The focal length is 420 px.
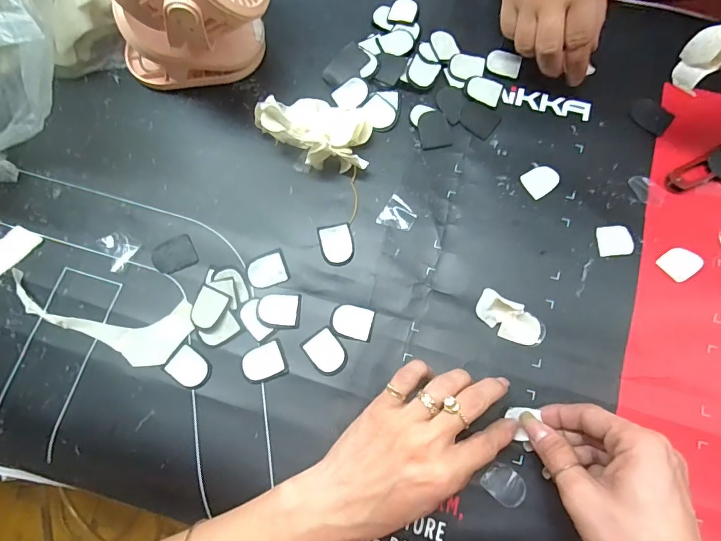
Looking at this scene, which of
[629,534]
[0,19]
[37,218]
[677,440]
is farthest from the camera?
[37,218]

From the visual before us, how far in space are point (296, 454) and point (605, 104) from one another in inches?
15.35

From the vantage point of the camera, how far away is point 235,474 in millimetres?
305

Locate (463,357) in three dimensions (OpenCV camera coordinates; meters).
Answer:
(0.079, 0.066, 0.324)

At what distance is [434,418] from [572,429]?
0.099 m

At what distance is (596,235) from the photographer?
0.340 metres

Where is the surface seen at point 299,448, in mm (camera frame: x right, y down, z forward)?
(-45, 131, 310)

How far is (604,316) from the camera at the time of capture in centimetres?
32.5

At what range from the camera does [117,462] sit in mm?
314

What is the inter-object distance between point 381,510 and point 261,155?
29.0 centimetres

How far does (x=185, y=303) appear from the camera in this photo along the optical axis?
0.339 meters

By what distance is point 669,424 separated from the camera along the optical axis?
308mm

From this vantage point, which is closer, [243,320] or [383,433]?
[383,433]

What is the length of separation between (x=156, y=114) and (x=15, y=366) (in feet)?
0.783

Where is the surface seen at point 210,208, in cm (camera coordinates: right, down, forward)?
(-12.8, -5.3, 36.0)

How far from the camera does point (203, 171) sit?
368 millimetres

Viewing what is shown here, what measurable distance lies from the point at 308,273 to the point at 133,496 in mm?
208

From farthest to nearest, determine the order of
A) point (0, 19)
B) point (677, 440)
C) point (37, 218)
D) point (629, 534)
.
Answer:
point (37, 218) > point (677, 440) > point (0, 19) > point (629, 534)

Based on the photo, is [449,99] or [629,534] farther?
[449,99]

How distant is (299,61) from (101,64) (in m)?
0.184

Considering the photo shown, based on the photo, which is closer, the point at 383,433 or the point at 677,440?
the point at 383,433

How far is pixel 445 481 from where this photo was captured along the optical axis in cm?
24.9

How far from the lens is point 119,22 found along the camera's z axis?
33.4 cm
